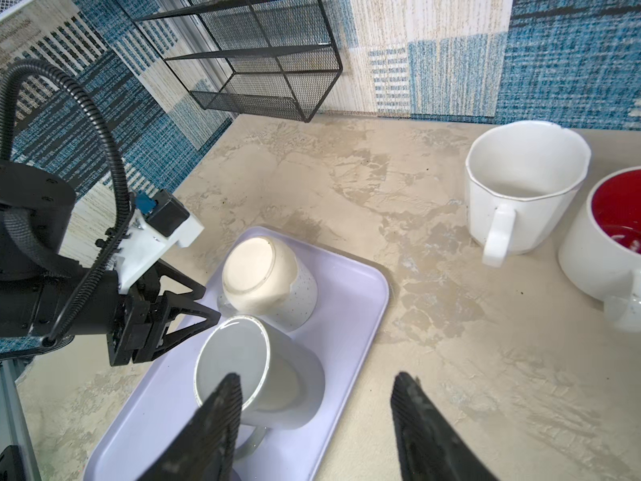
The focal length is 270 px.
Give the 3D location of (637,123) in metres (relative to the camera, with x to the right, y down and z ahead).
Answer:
(0.384, -0.133, 0.331)

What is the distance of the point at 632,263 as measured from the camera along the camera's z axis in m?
0.196

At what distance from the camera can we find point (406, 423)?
82 mm

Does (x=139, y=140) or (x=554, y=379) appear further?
(x=139, y=140)

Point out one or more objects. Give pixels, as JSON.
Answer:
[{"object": "white mug", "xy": [520, 187]}]

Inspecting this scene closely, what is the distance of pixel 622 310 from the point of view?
20.5 centimetres

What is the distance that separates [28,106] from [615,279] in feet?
2.741

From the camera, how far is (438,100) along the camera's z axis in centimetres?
44.4

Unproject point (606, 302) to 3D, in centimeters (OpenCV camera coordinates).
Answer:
(24.3, 4.9, 23.4)

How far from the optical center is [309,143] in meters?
0.535

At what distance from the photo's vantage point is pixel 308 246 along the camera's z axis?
1.280ft

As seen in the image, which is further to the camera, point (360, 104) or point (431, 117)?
point (360, 104)

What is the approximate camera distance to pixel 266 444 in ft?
0.945

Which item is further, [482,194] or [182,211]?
[182,211]

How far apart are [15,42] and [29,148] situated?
0.530ft

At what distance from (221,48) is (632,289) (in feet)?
2.453

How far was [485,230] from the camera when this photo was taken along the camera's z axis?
25.9 centimetres

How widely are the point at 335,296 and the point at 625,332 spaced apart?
0.265 meters
